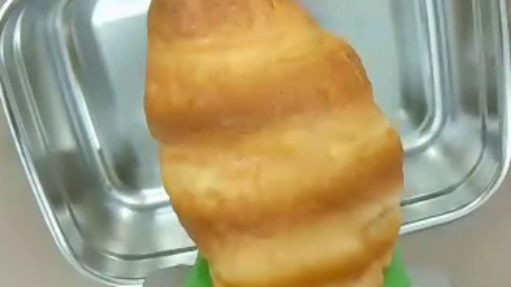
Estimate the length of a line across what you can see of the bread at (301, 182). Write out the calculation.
Real size ≈ 4.6 cm
Edges: (179, 222), (401, 150)
Size in pixels = sqrt((401 - 179)^2 + (222 - 150)^2) = 233 px
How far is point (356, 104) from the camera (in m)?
0.109
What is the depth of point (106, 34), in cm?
23.1
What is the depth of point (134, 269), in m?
0.212
